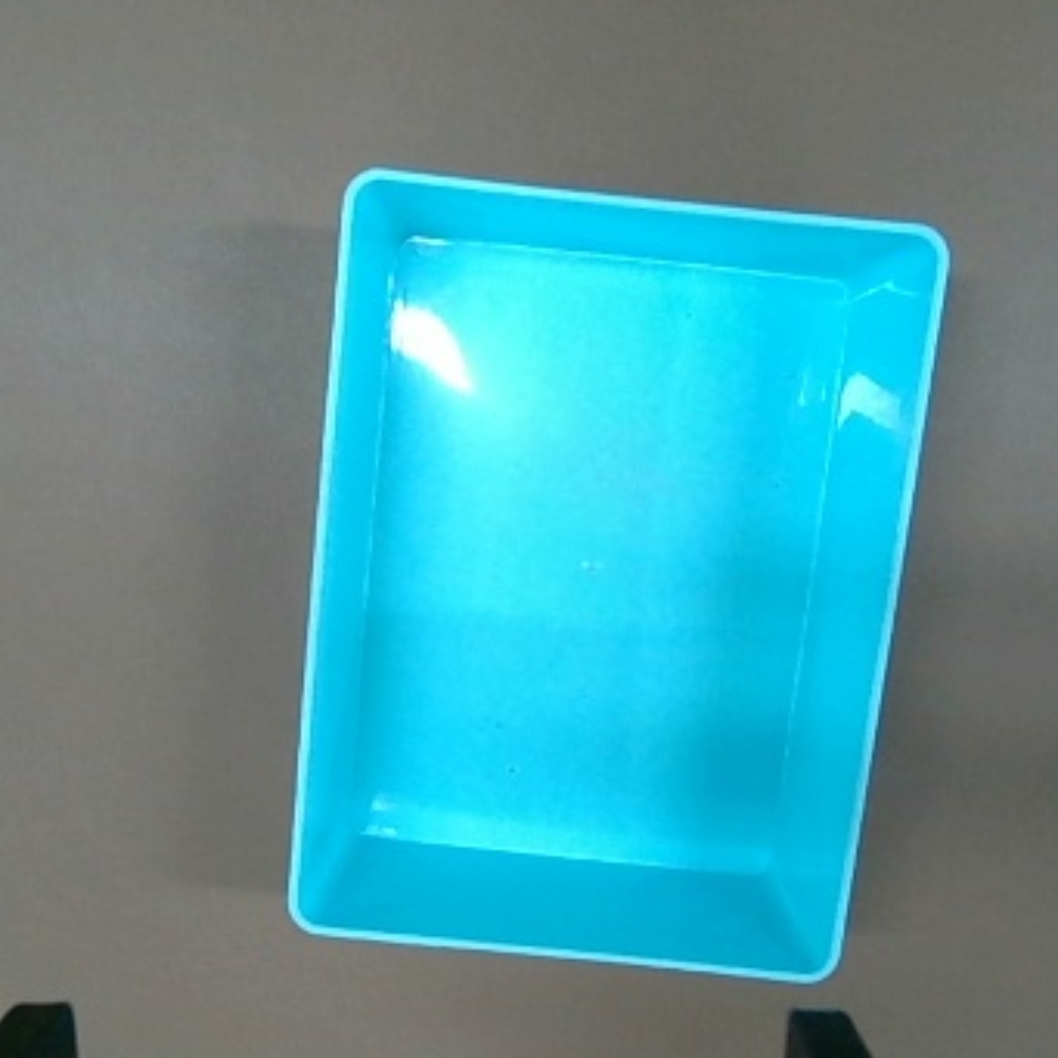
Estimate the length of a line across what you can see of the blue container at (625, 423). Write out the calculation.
Physical size ≈ 32.3 cm
Opposite edges: (572, 956), (649, 203)
Apparent size = √((649 − 572)² + (956 − 203)²) = 757 px
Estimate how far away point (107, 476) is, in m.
0.593
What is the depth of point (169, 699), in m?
0.612
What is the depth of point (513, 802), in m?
0.620
